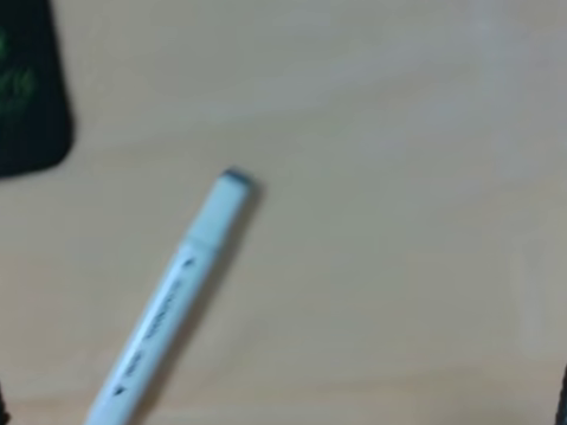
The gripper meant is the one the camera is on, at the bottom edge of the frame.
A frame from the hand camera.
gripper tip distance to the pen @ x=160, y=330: 18.2cm
